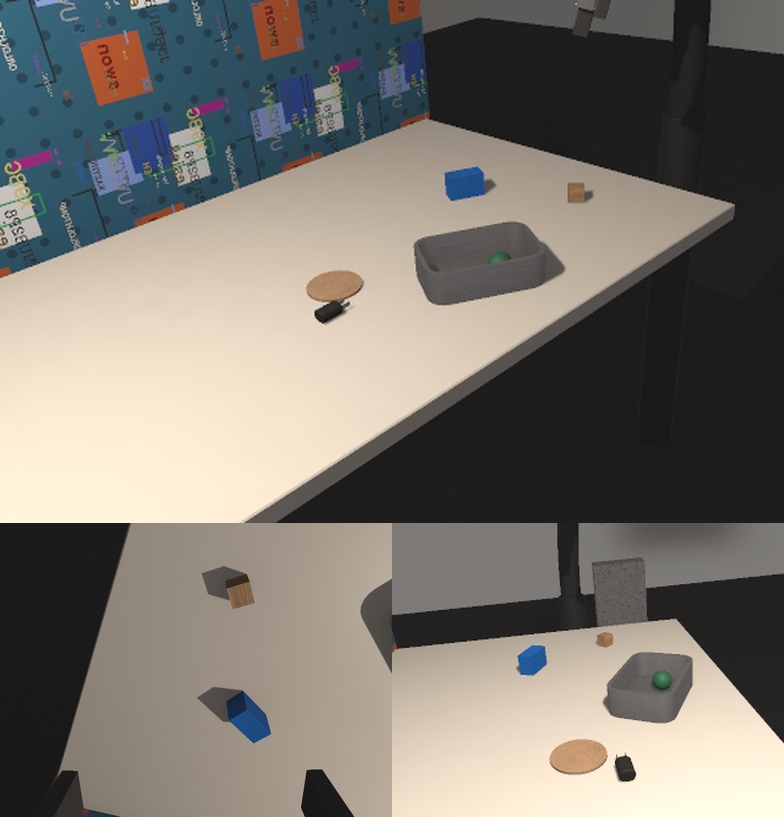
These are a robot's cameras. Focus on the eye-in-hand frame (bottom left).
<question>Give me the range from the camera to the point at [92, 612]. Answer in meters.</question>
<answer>About 1.389 m</answer>
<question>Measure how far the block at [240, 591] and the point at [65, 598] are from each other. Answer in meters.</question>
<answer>About 1.180 m</answer>
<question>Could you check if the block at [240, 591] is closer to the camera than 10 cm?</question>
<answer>No</answer>
